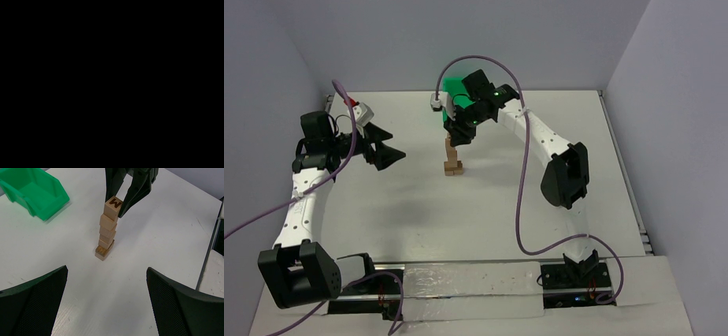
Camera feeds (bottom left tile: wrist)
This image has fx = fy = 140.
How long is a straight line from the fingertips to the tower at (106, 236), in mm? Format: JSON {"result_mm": 188}
